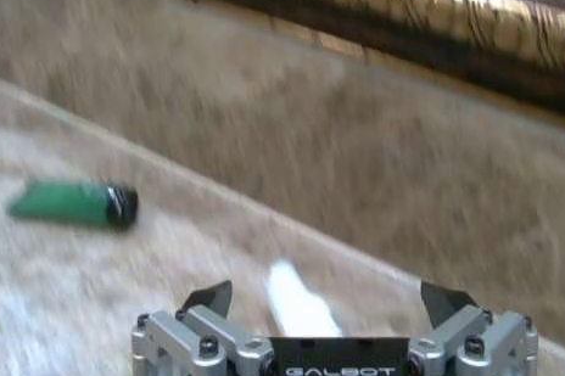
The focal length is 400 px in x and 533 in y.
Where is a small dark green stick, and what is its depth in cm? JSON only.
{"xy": [72, 206], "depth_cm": 31.8}
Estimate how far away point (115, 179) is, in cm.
37.0
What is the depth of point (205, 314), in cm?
15.5
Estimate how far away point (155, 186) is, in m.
0.369
